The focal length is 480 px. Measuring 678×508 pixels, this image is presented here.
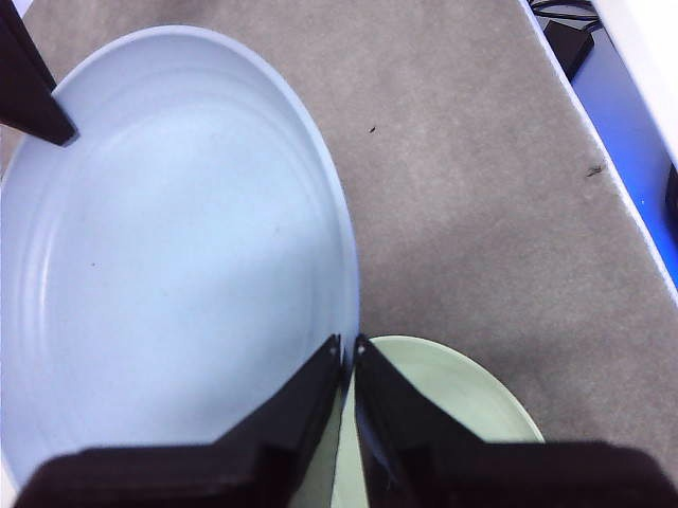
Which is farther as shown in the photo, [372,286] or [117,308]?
[372,286]

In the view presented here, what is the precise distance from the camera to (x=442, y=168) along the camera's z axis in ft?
1.104

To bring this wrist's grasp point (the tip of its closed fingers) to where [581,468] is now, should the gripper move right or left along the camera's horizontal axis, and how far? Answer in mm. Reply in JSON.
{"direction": "right", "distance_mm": 26}

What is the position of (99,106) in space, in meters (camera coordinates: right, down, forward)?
(-0.098, -0.059, 0.191)

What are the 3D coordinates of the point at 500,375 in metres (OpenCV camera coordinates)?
(0.098, 0.077, 0.309)

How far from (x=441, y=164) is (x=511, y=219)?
0.207 ft

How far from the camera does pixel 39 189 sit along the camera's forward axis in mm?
204

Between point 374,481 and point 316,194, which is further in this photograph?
point 316,194

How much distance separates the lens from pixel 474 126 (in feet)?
1.067

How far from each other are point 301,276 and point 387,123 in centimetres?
23.2

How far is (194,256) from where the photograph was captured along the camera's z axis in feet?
0.592

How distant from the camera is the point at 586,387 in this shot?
0.925ft

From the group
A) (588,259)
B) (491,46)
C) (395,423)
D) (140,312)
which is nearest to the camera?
(395,423)

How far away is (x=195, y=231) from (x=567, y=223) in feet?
0.720

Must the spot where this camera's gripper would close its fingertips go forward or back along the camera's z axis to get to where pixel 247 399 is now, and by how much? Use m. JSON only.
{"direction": "forward", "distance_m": 0.034}

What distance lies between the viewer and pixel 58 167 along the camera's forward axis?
0.203 meters

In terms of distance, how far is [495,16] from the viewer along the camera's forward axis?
1.050ft

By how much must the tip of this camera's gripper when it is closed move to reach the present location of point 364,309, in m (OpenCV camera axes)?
(0.014, 0.015, 0.237)

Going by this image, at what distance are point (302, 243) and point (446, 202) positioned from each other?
0.194m

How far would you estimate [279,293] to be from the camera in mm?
165

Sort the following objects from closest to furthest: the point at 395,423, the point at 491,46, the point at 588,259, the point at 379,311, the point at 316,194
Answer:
1. the point at 395,423
2. the point at 316,194
3. the point at 588,259
4. the point at 491,46
5. the point at 379,311

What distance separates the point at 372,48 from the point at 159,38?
23.1cm

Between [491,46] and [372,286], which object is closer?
[491,46]

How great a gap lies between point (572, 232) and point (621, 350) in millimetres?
72

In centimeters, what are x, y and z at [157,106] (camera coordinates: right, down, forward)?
(-7.4, -5.8, 18.8)

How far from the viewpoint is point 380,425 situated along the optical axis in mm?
85

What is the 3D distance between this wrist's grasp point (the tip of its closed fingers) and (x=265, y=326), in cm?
4.4
